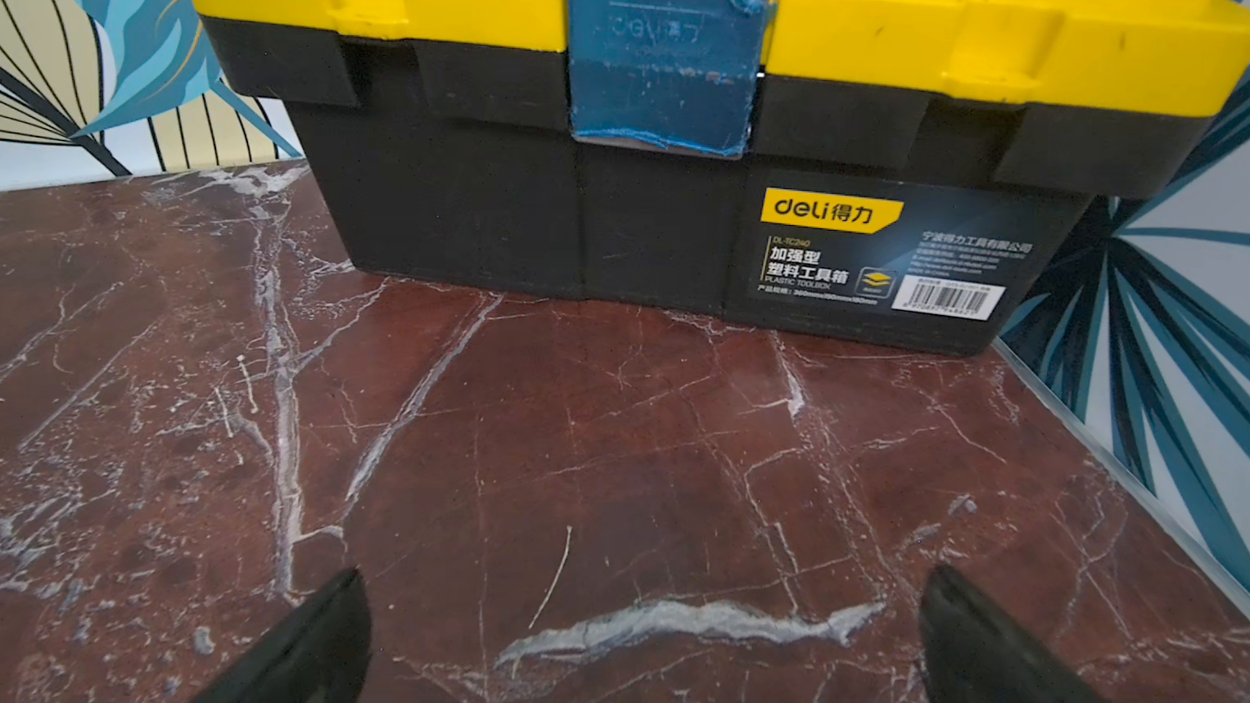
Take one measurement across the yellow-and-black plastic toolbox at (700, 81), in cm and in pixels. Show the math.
True size ≈ 34.5 cm
Endpoints: (215, 48), (1212, 116)
Apparent size = √((1212 − 215)² + (116 − 48)²) = 999 px
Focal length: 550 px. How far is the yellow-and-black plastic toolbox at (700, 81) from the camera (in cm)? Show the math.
Distance = focal length × true size / apparent size = 550 × 34.5 / 999 = 19.0 cm
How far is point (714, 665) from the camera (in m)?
0.178
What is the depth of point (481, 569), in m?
0.196
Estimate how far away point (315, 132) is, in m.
0.239
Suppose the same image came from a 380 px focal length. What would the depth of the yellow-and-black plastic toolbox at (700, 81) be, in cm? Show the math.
Distance = focal length × true size / apparent size = 380 × 34.5 / 999 = 13.1 cm
